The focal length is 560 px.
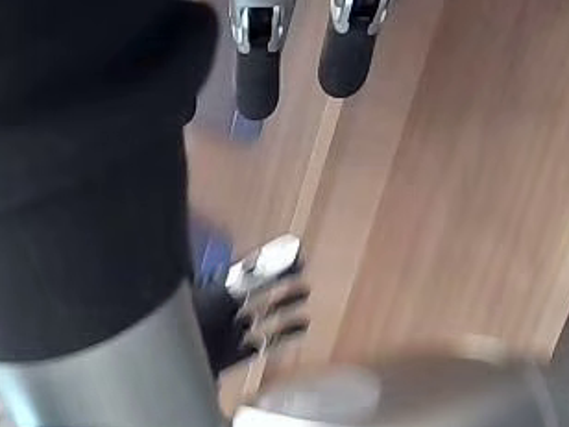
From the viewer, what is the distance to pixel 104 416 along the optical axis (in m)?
0.10

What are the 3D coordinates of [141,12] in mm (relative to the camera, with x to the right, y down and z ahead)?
(-14, -20, 54)

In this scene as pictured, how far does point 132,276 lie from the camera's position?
79 millimetres

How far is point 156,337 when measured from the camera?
98mm

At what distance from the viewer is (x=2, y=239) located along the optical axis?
0.06 meters

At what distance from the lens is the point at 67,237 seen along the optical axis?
0.06 meters

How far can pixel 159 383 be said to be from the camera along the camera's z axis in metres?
0.10

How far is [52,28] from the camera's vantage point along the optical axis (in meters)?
0.05

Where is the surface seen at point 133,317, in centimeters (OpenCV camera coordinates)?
(-2.4, 1.7, 8.7)

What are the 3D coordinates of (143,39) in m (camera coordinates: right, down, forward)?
(-0.014, -0.017, 0.056)

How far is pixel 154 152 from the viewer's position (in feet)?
0.20

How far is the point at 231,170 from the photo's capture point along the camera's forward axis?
2.105ft
